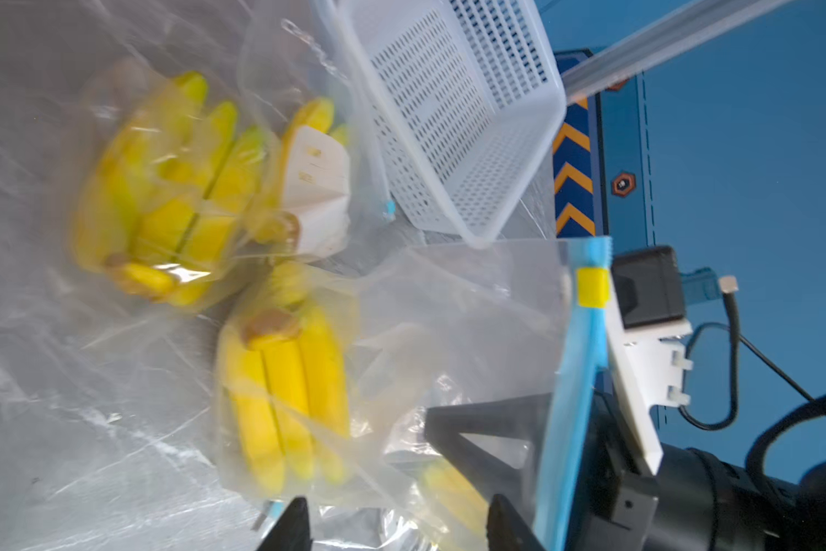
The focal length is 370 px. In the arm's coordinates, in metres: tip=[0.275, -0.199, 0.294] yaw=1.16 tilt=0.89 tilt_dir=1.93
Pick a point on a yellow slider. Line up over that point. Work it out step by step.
Yellow slider: pixel (592, 286)
Where the gripper would land: (176, 400)
Gap right in the image ≈ 0.076 m
Gap up in the image ≈ 0.061 m
Image right, in the arm's axes = (cos(yaw), sin(yaw)) = (cos(1.16), sin(1.16)) = (0.399, 0.917)
Image up, in the arm's axes = (-sin(yaw), cos(yaw)) = (-0.917, 0.399)
Move = gap right × image right + gap up × image up = 0.076 × (0.399, 0.917) + 0.061 × (-0.917, 0.399) = (-0.026, 0.094) m
Goal = tip + move = (0.275, -0.199) + (-0.026, 0.094) = (0.249, -0.105) m
Length of the move = √((-0.026)² + 0.094²) = 0.098 m
Lined up before moving (within 0.02 m)? 0.098 ≥ 0.02, so no
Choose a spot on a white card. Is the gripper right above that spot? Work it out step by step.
White card: pixel (316, 181)
Where the gripper would land: (176, 400)
Gap right in the image ≈ 0.051 m
Gap up in the image ≈ 0.146 m
Image right, in the arm's axes = (cos(yaw), sin(yaw)) = (cos(1.16), sin(1.16)) = (0.399, 0.917)
Image up, in the arm's axes = (-sin(yaw), cos(yaw)) = (-0.917, 0.399)
Move = gap right × image right + gap up × image up = 0.051 × (0.399, 0.917) + 0.146 × (-0.917, 0.399) = (-0.114, 0.105) m
Goal = tip + move = (0.275, -0.199) + (-0.114, 0.105) = (0.161, -0.094) m
Length of the move = √((-0.114)² + 0.105²) = 0.155 m
Lined up (within 0.02 m)? 0.155 ≥ 0.02, so no
